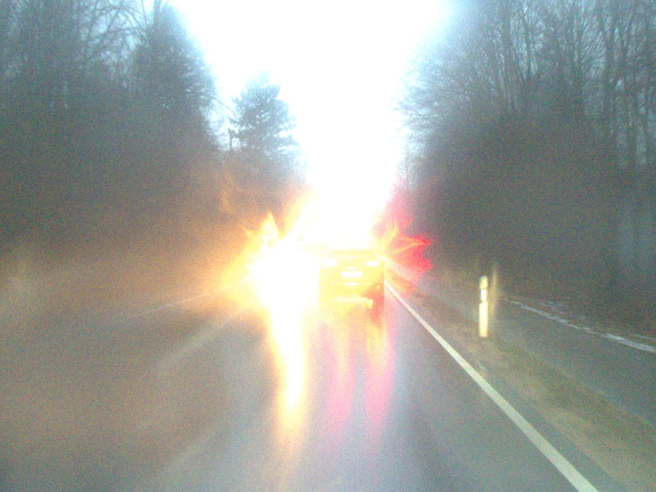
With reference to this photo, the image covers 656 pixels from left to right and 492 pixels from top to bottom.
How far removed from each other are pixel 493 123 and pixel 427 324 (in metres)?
23.9

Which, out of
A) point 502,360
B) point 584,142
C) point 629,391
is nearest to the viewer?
point 629,391

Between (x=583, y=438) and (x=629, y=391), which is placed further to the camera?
(x=629, y=391)

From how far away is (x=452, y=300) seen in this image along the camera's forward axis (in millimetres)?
14960

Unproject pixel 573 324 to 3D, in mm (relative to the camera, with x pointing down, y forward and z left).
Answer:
(1853, 20246, -6082)

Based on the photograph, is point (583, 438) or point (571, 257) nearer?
point (583, 438)

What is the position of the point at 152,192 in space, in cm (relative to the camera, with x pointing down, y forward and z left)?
(-338, 5580, 1168)

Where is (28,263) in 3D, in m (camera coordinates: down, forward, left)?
(0.73, 37.07, 13.15)

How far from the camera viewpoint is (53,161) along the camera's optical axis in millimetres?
38298

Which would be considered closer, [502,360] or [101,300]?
[502,360]

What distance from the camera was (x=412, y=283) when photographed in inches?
818

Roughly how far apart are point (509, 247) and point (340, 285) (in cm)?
681

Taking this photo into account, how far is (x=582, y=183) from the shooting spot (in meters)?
35.6

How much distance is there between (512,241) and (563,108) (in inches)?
769

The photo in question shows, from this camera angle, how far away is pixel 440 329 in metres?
15.2

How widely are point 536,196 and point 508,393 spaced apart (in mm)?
38230

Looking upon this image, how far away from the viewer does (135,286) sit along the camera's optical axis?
39.7m

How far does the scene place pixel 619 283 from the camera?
29756 millimetres

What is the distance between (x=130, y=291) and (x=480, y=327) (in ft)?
86.5

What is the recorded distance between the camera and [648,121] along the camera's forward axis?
91.1 feet

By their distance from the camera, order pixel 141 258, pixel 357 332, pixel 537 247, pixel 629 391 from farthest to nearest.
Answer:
1. pixel 141 258
2. pixel 537 247
3. pixel 357 332
4. pixel 629 391

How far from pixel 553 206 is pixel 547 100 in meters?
7.33

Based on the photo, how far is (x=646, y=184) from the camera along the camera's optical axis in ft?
96.6
